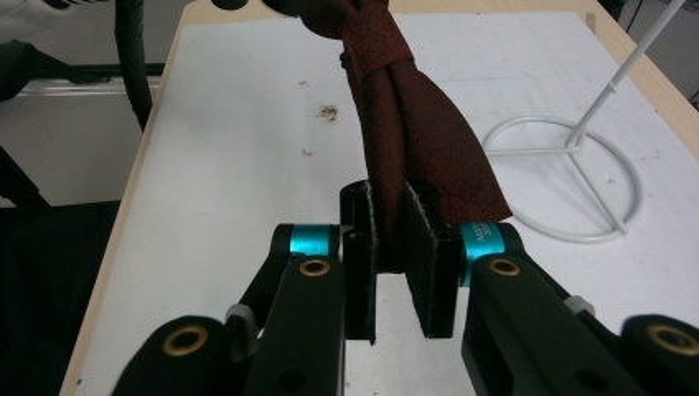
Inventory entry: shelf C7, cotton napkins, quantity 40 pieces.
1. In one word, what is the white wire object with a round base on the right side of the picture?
Stand
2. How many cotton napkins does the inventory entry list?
The entry lists 40 pieces.
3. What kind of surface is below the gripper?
It is a white tabletop with a light wood-coloured edge.
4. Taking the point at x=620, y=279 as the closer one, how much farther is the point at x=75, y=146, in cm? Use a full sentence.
Relative to the camera, the point at x=75, y=146 is deeper than the point at x=620, y=279 by 95.3 cm.
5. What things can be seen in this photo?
A black gripper, a dark red piece of cloth, a white wire stand and a table with a white top are in view.
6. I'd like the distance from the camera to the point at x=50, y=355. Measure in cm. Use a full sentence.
The camera is separated from the point at x=50, y=355 by 35.0 cm.
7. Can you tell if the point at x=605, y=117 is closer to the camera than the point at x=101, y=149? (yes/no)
Yes.
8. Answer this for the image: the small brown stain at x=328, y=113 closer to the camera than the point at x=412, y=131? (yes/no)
No.
